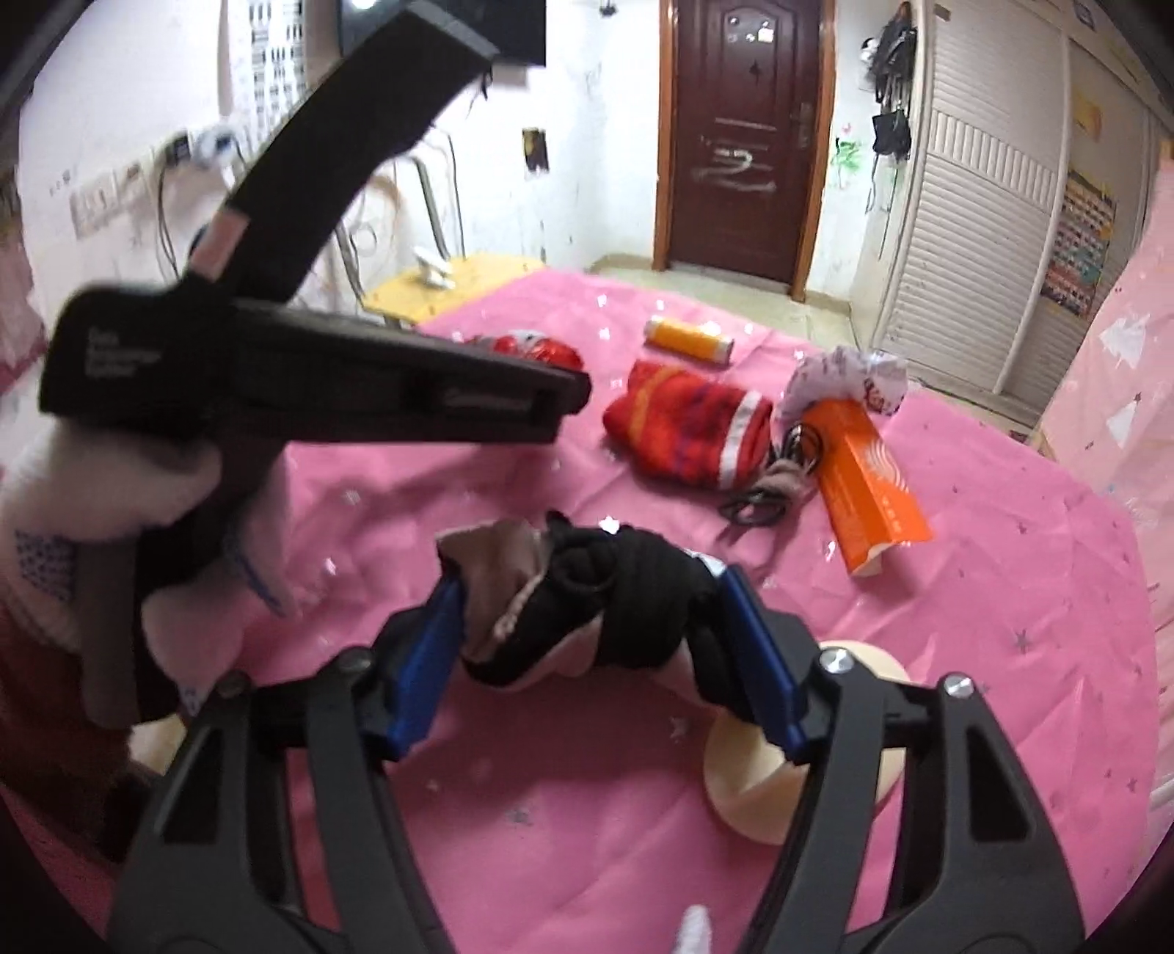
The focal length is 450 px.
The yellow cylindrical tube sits 10.9 inches from the camera.
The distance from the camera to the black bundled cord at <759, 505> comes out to 7.2 inches.
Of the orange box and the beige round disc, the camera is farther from the orange box.
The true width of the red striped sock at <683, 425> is 3.0 inches.
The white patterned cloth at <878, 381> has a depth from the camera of 7.5 inches.
